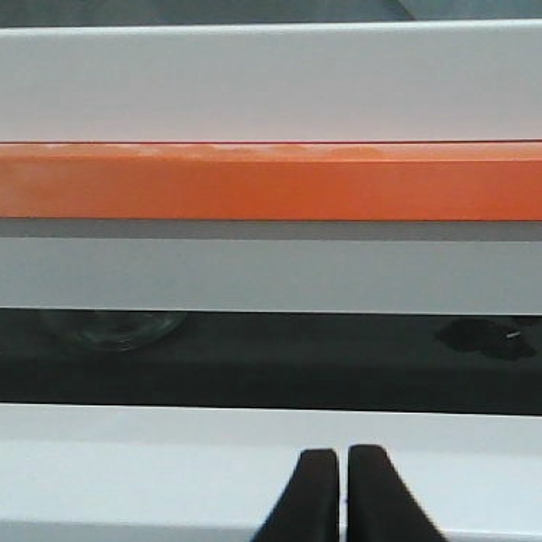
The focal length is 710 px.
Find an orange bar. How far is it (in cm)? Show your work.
Pixel: (495, 180)
Opposite edges: (336, 145), (336, 219)
Size in the image = 219 − 145 = 74 px
True size ≈ 2.5 cm
Depth = focal length × true size ÷ size in the image = 710 × 2.5 ÷ 74 = 24.0 cm
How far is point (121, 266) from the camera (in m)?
0.259
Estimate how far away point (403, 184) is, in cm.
22.5
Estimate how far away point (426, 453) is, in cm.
25.6
